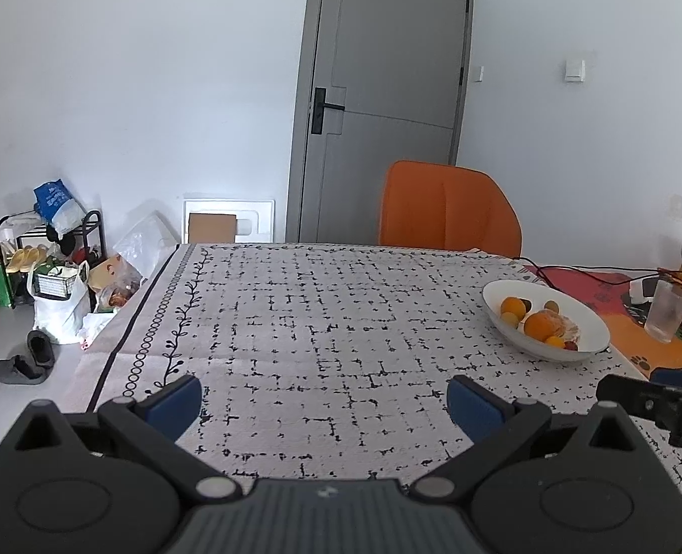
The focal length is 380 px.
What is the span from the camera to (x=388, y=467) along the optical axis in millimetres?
266

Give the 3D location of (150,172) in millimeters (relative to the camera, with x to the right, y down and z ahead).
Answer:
(-972, -546, 1687)

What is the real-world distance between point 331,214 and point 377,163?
1.194 feet

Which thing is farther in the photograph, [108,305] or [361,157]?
[361,157]

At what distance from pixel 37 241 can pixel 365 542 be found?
7.284ft

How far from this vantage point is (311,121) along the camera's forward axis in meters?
1.745

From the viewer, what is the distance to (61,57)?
1287 mm

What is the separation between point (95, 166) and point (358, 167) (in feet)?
4.624

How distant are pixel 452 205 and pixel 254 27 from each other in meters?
1.331

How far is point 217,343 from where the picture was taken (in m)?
0.385

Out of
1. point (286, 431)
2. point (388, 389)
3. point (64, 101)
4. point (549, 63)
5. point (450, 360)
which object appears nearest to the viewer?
point (286, 431)

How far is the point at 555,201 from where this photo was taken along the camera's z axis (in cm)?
123.8

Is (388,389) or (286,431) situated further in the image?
(388,389)

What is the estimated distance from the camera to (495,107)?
1.558 meters

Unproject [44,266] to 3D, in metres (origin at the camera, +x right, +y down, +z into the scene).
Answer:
(-1.440, -0.067, 1.396)

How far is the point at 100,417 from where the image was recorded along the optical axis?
0.246ft

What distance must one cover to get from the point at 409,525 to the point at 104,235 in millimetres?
2157

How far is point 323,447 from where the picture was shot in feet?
0.918

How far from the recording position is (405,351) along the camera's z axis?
42.3 cm

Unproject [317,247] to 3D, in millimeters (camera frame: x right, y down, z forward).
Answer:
(-45, -57, 708)

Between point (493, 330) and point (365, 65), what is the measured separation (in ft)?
5.413

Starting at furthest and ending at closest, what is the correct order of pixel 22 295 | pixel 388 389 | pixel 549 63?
pixel 22 295
pixel 549 63
pixel 388 389

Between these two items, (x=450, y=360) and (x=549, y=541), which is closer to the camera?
(x=549, y=541)
